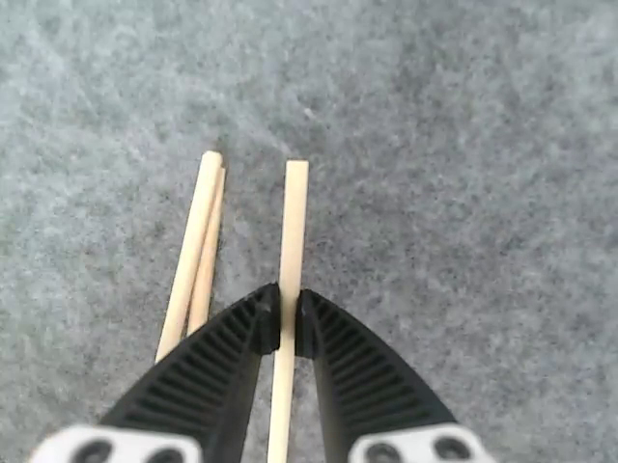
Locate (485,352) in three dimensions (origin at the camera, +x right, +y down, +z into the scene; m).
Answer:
(0.052, 0.036, 0.128)

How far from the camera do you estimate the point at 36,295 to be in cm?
14.9

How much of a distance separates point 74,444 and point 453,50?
123 mm

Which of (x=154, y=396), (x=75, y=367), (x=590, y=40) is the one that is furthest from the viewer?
(x=75, y=367)

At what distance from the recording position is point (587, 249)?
0.394ft

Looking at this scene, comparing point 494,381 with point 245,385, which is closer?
point 245,385

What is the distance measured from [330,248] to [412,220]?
25 millimetres

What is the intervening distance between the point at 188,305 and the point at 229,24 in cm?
8.5

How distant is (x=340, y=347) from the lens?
10.0 centimetres

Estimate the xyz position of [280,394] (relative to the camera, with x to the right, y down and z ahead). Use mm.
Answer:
(-7, 49, 129)

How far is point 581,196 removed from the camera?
119 mm

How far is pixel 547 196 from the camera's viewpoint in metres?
0.120

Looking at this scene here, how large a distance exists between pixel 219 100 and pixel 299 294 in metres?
0.062

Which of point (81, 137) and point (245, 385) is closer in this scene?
point (245, 385)

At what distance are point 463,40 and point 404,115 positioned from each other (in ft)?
0.080

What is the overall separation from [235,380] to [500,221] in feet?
0.272

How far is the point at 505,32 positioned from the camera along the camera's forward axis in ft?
0.382

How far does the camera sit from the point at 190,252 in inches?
5.25

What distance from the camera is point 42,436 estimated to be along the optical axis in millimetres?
155

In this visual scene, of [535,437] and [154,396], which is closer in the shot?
[154,396]

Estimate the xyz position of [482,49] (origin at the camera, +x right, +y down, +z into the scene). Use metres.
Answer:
(0.047, -0.048, 0.118)

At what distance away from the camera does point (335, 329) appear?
10.5 cm

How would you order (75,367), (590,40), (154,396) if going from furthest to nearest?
1. (75,367)
2. (590,40)
3. (154,396)
